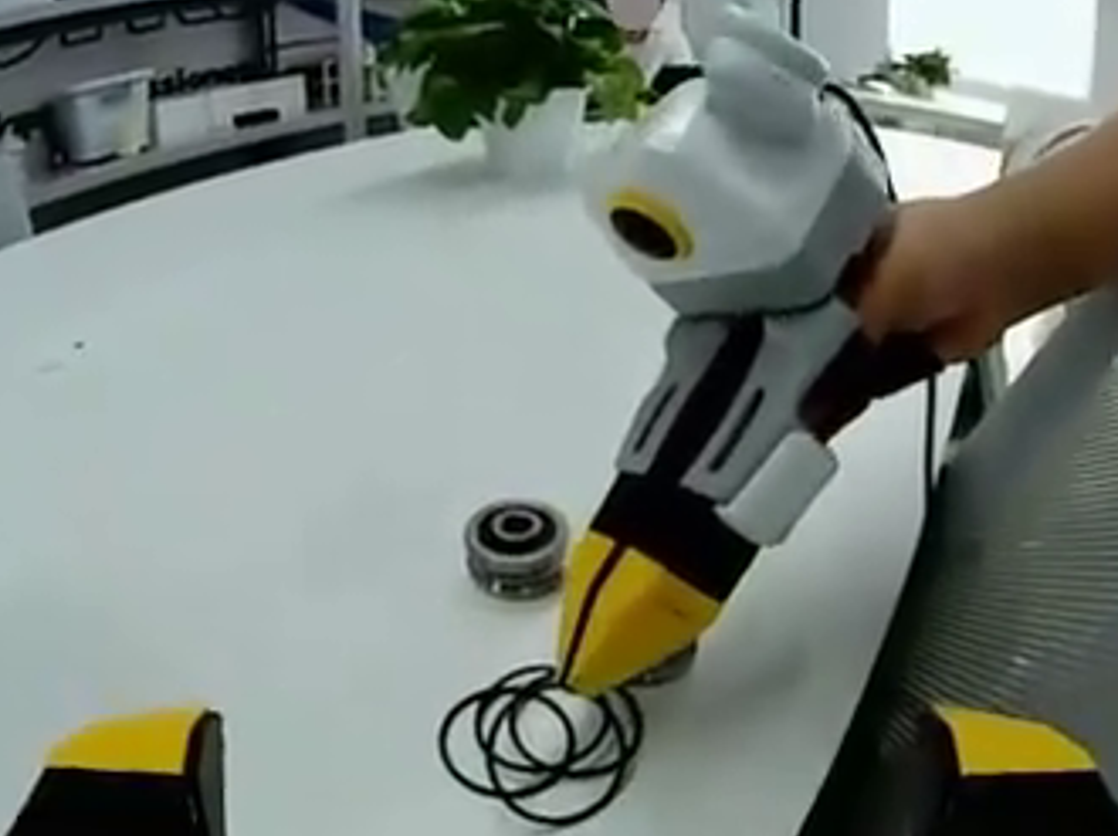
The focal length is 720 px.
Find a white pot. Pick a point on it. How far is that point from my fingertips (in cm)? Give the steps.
Where the fingertips would meet: at (621, 730), depth ≈ 11.6 cm
White pot: at (533, 154), depth ≈ 92.2 cm
Ahead = object depth - fingertip depth = 92.2 - 11.6 = 80.6 cm
Right of the fingertips ≈ -9.5 cm
Down from the fingertips ≈ -38.4 cm
Distance = sqrt(ahead^2 + right^2 + down^2) = sqrt(80.6^2 + (-9.5)^2 + (-38.4)^2) = 89.8 cm
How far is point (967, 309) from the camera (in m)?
0.22
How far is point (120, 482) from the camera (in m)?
0.32
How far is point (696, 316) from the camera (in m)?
0.24
